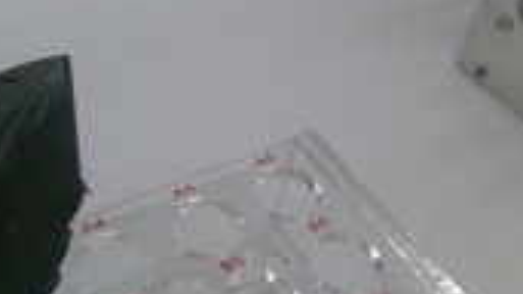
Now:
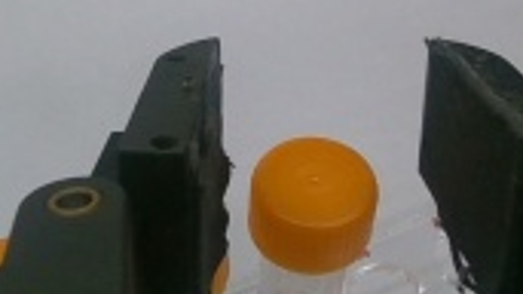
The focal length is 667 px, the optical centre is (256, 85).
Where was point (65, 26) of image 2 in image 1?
out of view
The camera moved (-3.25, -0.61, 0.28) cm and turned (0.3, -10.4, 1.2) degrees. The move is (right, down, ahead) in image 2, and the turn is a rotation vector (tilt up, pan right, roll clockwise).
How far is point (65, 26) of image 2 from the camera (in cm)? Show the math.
Match in image 1: out of view, so can't triangulate
Depth ≈ 34.5 cm
